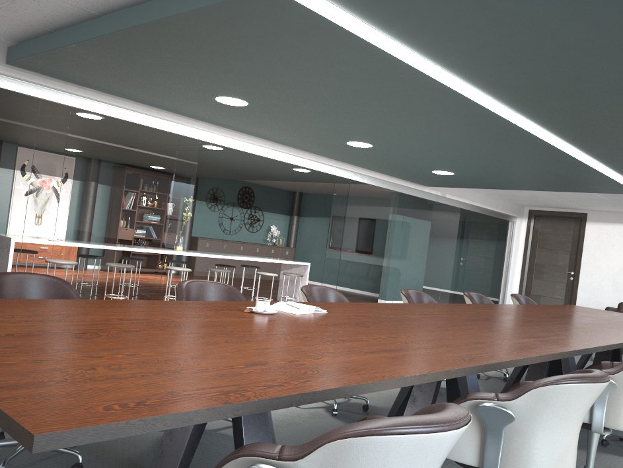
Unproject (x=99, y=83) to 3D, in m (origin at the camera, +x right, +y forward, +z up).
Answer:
(-1.60, 4.41, 1.13)

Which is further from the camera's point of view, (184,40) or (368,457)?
(184,40)

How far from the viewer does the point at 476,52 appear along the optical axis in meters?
2.73

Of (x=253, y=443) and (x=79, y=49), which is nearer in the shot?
(x=253, y=443)

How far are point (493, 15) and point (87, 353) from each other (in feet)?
6.26

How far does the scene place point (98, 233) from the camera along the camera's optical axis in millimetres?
4916

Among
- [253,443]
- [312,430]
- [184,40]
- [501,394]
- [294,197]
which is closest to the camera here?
[253,443]

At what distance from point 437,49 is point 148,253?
343 cm

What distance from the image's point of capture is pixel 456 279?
948cm

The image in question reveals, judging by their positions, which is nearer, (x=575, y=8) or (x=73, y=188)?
(x=575, y=8)

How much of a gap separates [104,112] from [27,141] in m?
0.67

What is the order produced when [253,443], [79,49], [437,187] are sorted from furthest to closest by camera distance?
[437,187] → [79,49] → [253,443]

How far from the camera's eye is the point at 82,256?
15.8ft

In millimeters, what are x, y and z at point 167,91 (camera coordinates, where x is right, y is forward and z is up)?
(-1077, 4387, 1064)

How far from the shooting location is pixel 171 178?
539 centimetres

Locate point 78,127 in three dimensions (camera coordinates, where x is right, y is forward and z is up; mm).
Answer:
(-1869, 4716, 858)

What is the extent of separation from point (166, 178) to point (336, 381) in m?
4.14

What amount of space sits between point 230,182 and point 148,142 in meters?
8.18

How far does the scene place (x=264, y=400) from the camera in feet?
4.27

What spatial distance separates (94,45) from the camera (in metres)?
3.43

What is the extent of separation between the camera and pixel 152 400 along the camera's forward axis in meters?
1.18

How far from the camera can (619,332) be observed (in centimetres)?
407

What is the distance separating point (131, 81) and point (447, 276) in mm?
6368
